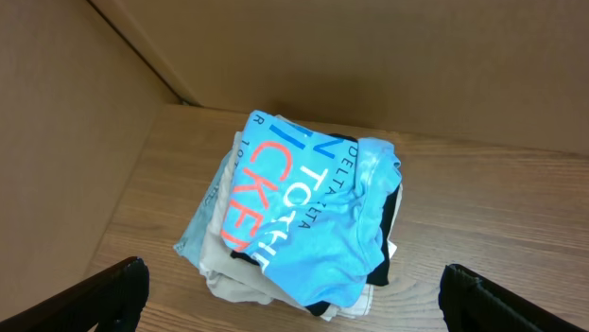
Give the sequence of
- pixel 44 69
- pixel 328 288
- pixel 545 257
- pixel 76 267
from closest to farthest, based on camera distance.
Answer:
pixel 328 288, pixel 44 69, pixel 545 257, pixel 76 267

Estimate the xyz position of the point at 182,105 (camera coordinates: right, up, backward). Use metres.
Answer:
(-0.236, 0.128, -0.649)

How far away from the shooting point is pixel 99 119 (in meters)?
0.50

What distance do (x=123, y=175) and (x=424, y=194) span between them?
54.4 cm

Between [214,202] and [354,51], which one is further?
[214,202]

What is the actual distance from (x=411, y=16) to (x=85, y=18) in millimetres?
439

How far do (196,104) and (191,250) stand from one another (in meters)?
0.31

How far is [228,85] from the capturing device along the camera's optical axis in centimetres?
53.5

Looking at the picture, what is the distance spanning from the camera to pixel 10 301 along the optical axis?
0.41 m

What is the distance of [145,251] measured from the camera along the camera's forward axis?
0.53 meters

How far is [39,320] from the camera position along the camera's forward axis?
0.06 meters

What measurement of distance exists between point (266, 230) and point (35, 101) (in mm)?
341

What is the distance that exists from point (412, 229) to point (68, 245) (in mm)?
551

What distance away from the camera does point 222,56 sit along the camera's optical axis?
1.499ft

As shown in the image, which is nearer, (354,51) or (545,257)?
(354,51)

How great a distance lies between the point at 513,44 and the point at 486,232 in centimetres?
28.7

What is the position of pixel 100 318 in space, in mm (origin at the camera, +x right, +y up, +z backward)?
(-47, -37, -74)

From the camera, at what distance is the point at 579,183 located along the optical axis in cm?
49.3

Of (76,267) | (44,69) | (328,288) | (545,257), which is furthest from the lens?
(76,267)

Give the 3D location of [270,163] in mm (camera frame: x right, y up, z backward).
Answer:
(-31, 4, -409)

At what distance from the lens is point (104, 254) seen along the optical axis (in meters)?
0.53

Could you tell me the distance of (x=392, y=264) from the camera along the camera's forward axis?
0.47 m
